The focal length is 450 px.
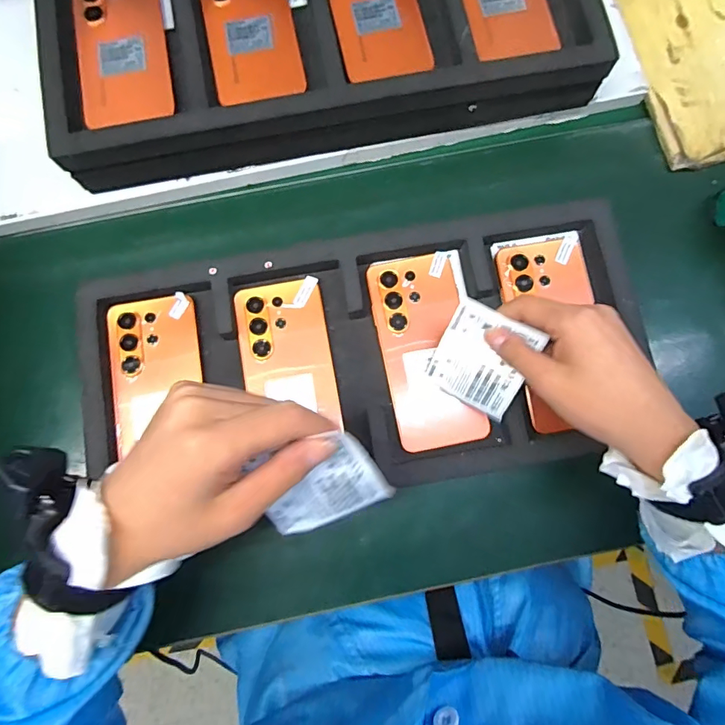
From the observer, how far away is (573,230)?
43.0 centimetres

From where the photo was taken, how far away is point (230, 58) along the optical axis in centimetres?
39.8

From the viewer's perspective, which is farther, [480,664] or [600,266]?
[600,266]

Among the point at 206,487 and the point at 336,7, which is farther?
the point at 336,7

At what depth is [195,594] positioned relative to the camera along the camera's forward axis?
1.225 feet

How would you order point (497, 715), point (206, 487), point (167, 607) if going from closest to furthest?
point (206, 487) < point (497, 715) < point (167, 607)

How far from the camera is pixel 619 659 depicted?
1.093m

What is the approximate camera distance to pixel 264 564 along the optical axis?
38.6 centimetres

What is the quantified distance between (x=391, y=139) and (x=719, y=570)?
43.2cm

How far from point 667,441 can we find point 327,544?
0.271 meters

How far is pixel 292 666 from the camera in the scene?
1.488ft

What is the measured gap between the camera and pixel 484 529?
1.277 feet

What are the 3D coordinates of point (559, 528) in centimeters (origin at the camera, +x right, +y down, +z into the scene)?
(17.1, 14.4, 39.5)

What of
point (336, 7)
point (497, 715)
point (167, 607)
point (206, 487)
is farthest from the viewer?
point (336, 7)

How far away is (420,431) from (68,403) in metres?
0.323

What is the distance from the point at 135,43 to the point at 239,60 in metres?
0.094

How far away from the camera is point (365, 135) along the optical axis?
42.5 centimetres

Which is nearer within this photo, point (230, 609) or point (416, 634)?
point (230, 609)

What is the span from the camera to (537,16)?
0.410 m

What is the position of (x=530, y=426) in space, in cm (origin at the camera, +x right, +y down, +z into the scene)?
(14.4, 5.5, 39.0)

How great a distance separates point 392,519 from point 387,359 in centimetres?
13.9

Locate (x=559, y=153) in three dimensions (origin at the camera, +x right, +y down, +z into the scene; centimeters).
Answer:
(19.7, -20.9, 45.4)

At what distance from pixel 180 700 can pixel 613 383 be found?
1.224 m
